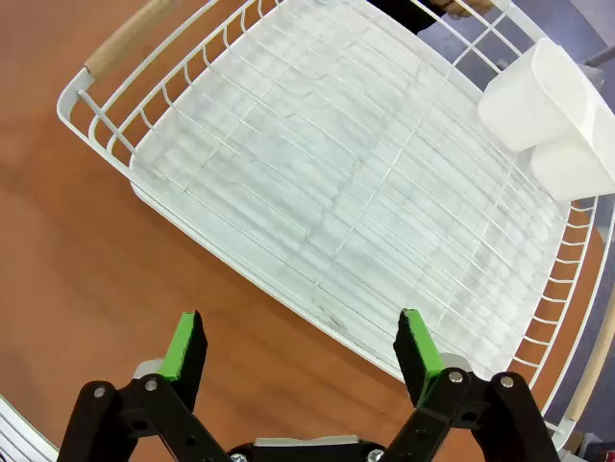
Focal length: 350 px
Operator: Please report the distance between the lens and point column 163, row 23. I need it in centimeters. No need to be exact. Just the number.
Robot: 30
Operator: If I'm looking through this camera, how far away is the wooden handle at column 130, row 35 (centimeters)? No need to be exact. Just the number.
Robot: 22
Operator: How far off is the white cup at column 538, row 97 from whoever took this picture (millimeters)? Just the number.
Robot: 268
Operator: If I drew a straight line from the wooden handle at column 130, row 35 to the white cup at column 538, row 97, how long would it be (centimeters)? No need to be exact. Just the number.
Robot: 37
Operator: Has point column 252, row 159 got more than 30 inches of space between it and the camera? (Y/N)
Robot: N
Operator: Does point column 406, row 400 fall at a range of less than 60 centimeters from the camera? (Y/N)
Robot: Y
